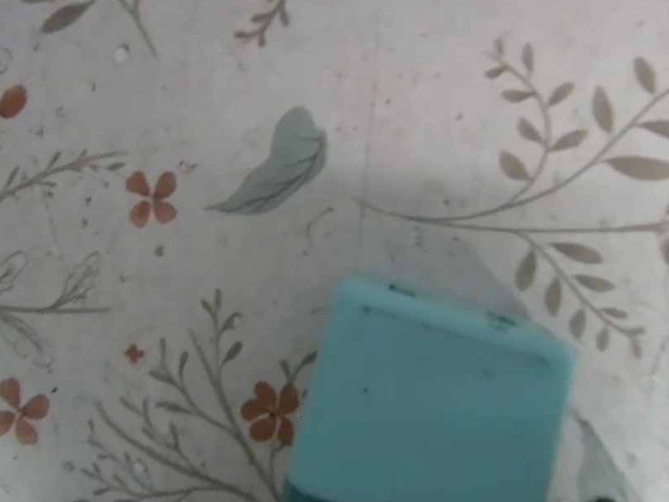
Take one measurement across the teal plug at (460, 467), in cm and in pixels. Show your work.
Actual size ≈ 4.1 cm
Edges: (299, 422), (548, 492)
Size in pixels = √((548 − 299)² + (492 − 422)²) = 259 px
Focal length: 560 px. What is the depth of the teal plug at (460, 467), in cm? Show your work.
Depth = focal length × actual size ÷ size in pixels = 560 × 4.1 ÷ 259 = 8.9 cm
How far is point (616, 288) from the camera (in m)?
0.11
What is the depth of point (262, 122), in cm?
11.8
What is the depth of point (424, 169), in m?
0.11
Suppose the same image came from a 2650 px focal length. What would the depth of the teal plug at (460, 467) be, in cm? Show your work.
Depth = focal length × actual size ÷ size in pixels = 2650 × 4.1 ÷ 259 = 41.9 cm
